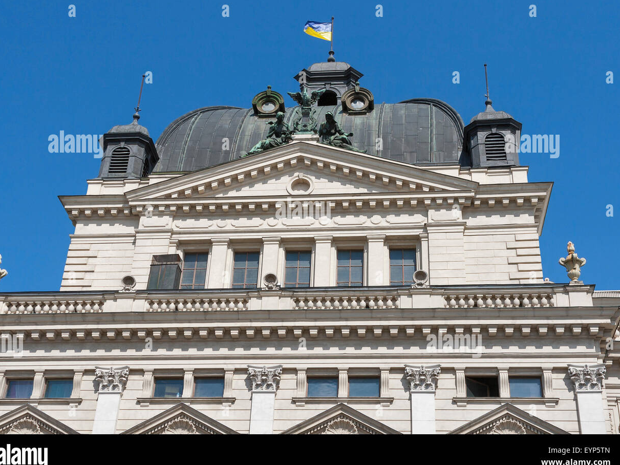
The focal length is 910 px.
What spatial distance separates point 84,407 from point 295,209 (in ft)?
40.7

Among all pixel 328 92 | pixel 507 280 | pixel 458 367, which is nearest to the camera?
pixel 458 367

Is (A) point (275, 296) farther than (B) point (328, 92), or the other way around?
(B) point (328, 92)

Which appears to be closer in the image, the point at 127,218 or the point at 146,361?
the point at 146,361

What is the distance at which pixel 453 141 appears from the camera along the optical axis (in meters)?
42.2

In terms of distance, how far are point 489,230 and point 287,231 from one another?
8.34 meters

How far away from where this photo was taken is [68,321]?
105 feet

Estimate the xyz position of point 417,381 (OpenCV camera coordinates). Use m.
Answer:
(3.51, 4.88, 29.90)

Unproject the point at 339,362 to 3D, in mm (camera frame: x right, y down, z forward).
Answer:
(1003, 4383, 30746)

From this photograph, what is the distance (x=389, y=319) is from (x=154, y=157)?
57.7ft

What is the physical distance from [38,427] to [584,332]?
1846cm

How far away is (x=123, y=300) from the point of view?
3272 cm

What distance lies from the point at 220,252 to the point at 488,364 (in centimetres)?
1266

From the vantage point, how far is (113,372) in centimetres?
3108

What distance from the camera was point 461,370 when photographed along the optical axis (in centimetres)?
3009

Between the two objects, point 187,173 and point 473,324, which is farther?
point 187,173

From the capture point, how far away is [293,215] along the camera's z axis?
38.2 metres

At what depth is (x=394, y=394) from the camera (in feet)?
98.1

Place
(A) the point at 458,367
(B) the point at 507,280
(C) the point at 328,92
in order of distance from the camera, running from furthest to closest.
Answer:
(C) the point at 328,92 > (B) the point at 507,280 > (A) the point at 458,367

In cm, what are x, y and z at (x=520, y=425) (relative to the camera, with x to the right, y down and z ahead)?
(666, 610, 2877)

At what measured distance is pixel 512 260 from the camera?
36.8m

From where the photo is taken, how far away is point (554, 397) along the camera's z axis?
29358 mm

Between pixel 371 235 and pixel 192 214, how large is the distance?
7755 millimetres
